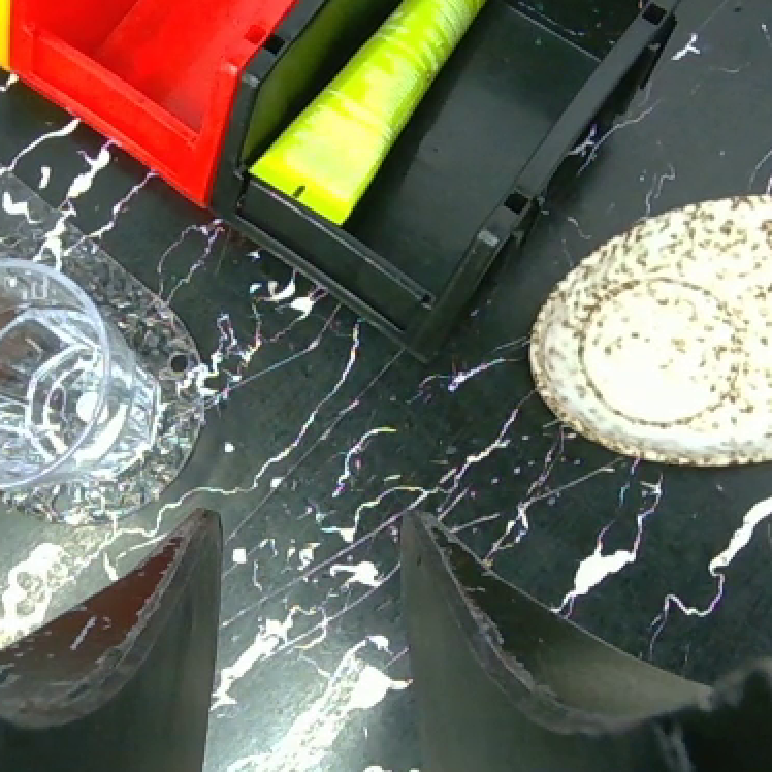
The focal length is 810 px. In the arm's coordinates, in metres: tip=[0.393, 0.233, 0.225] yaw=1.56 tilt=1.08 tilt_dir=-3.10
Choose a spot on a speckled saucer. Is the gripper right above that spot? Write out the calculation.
Speckled saucer: pixel (740, 329)
Where the gripper would land: (370, 574)
Offset right in the image ~ 0.162 m
Offset up in the image ~ 0.103 m
Image right, in the arm's axes = (cos(yaw), sin(yaw)) = (cos(1.56), sin(1.56)) = (0.011, 1.000)
Image up, in the arm's axes = (-sin(yaw), cos(yaw)) = (-1.000, 0.011)
Move = offset right * image right + offset up * image up = 0.162 * (0.011, 1.000) + 0.103 * (-1.000, 0.011) = (-0.101, 0.163) m
Goal = tip + move = (0.393, 0.233) + (-0.101, 0.163) = (0.292, 0.396) m
Distance to move = sqrt((-0.101)**2 + 0.163**2) = 0.192 m
Lined up (within 0.02 m)? 0.192 >= 0.02, so no
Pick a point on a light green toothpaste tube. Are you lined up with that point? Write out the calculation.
Light green toothpaste tube: pixel (327, 157)
Where the gripper would land: (370, 574)
Offset right in the image ~ -0.013 m
Offset up in the image ~ 0.169 m
Image right, in the arm's axes = (cos(yaw), sin(yaw)) = (cos(1.56), sin(1.56)) = (0.011, 1.000)
Image up, in the arm's axes = (-sin(yaw), cos(yaw)) = (-1.000, 0.011)
Move = offset right * image right + offset up * image up = -0.013 * (0.011, 1.000) + 0.169 * (-1.000, 0.011) = (-0.169, -0.011) m
Goal = tip + move = (0.393, 0.233) + (-0.169, -0.011) = (0.224, 0.222) m
Distance to move = sqrt((-0.169)**2 + (-0.011)**2) = 0.169 m
Lined up (within 0.02 m)? 0.169 >= 0.02, so no
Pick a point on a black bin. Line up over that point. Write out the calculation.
Black bin: pixel (552, 60)
Where the gripper would land: (370, 574)
Offset right in the image ~ 0.089 m
Offset up in the image ~ 0.236 m
Image right, in the arm's axes = (cos(yaw), sin(yaw)) = (cos(1.56), sin(1.56)) = (0.011, 1.000)
Image up, in the arm's axes = (-sin(yaw), cos(yaw)) = (-1.000, 0.011)
Move = offset right * image right + offset up * image up = 0.089 * (0.011, 1.000) + 0.236 * (-1.000, 0.011) = (-0.235, 0.092) m
Goal = tip + move = (0.393, 0.233) + (-0.235, 0.092) = (0.158, 0.325) m
Distance to move = sqrt((-0.235)**2 + 0.092**2) = 0.252 m
Lined up to begin with (within 0.02 m)? 0.252 >= 0.02, so no
